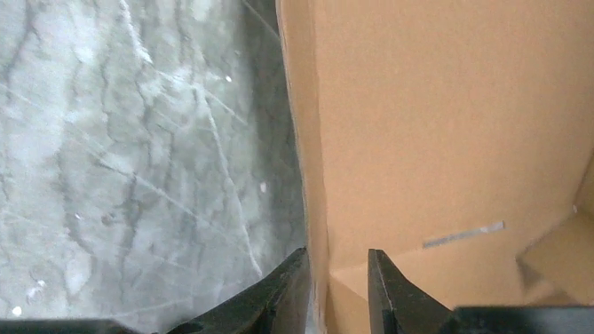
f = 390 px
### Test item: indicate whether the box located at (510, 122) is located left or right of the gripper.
right

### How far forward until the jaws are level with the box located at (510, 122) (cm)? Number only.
9

